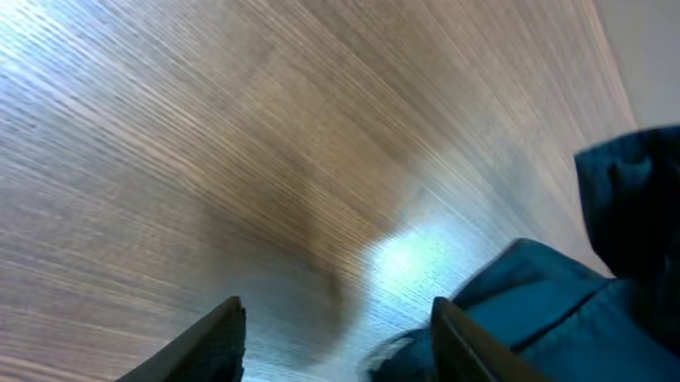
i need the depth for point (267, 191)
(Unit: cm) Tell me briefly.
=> Point (267, 191) sits 22.9 centimetres from the camera.
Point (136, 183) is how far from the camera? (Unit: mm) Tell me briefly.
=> Along the camera's viewing axis, point (136, 183) is 190 millimetres out.
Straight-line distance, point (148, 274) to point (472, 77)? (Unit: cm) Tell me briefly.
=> Point (148, 274) and point (472, 77) are 29.1 centimetres apart.
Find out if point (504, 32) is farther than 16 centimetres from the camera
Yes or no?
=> Yes.
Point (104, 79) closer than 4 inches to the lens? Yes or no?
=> No.
